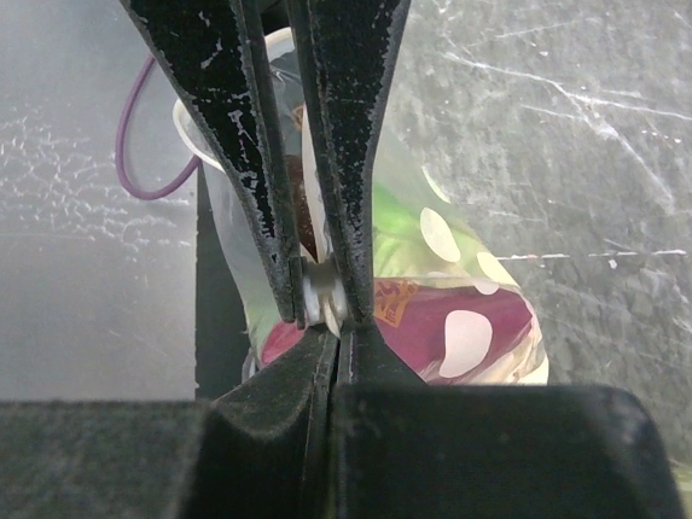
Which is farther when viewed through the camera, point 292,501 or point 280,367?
point 280,367

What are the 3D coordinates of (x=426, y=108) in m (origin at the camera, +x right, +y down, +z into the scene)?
(0.077, -0.143, 0.488)

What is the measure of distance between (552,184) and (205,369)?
1.163ft

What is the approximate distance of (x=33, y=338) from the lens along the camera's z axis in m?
0.506

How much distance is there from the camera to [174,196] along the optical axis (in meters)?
0.505

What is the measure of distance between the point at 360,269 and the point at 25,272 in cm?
51.3

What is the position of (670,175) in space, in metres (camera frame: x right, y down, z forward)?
(0.290, -0.075, 0.451)

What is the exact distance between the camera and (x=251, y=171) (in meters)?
0.091

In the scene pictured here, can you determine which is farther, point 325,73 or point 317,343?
point 317,343

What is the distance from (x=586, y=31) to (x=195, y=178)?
39.6 centimetres

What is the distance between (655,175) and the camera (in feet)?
1.487

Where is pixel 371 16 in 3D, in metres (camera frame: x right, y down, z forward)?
(0.004, -0.036, 0.076)

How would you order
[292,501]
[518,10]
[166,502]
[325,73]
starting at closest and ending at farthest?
[166,502] → [292,501] → [325,73] → [518,10]

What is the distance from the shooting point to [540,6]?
486mm

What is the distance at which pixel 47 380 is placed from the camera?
49.8cm

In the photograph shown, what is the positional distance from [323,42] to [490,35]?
1.546 ft

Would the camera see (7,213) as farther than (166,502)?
Yes

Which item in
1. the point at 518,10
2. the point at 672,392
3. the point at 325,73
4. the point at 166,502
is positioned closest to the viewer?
the point at 166,502

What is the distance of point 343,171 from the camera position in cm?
9.0

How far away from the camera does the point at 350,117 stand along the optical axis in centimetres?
8.5

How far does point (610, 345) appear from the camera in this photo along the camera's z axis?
441 millimetres

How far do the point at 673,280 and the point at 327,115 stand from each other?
0.459m

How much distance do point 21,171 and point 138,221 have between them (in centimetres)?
13.8
